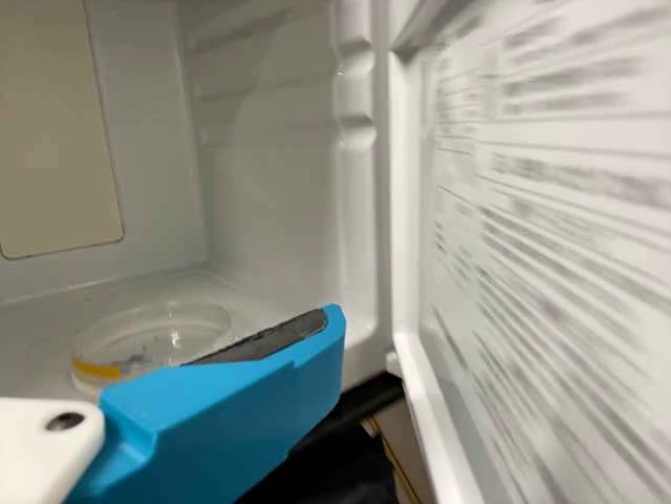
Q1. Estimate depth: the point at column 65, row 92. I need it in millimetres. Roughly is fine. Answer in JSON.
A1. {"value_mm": 350}

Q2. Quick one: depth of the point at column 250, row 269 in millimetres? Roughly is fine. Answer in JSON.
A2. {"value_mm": 379}

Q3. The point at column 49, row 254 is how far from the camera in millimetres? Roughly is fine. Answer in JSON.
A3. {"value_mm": 369}

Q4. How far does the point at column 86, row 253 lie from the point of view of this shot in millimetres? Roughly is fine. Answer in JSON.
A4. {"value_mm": 383}

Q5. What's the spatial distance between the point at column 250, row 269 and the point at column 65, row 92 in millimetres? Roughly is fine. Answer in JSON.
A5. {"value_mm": 187}

